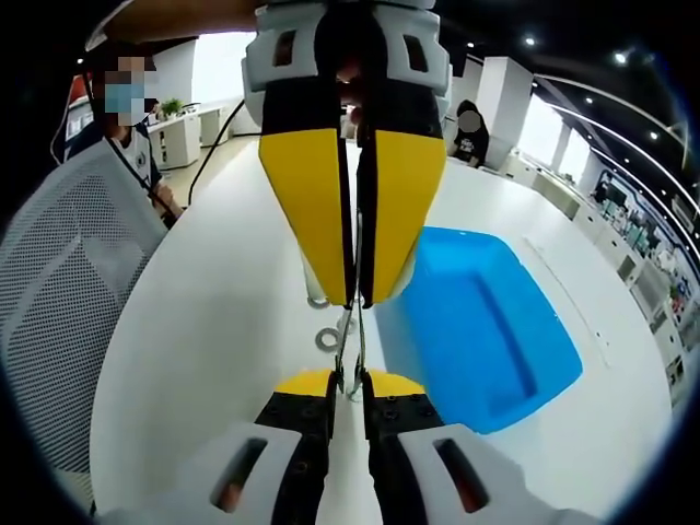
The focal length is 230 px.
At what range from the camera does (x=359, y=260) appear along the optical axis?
6.6 cm

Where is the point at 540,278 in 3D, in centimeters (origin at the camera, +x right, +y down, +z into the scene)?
(28.4, 1.6, 26.3)

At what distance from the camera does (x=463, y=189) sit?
0.467 m

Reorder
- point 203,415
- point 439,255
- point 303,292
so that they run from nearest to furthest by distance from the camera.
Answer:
point 203,415 → point 303,292 → point 439,255

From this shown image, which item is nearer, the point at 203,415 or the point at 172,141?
the point at 203,415

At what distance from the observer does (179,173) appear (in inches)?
86.53

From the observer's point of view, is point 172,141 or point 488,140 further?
point 172,141

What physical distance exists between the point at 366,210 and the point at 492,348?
0.596 feet

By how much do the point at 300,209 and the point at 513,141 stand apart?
4.753 metres

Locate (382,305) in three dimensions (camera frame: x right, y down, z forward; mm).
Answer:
(25, 32, 193)

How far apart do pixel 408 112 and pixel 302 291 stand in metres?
0.163

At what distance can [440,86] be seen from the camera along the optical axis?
5.6cm

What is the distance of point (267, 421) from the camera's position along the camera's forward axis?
60mm

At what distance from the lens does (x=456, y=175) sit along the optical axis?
0.551m

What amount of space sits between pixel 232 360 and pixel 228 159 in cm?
330.2

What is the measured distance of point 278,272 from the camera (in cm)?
20.4

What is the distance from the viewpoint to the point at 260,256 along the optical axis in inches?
8.50
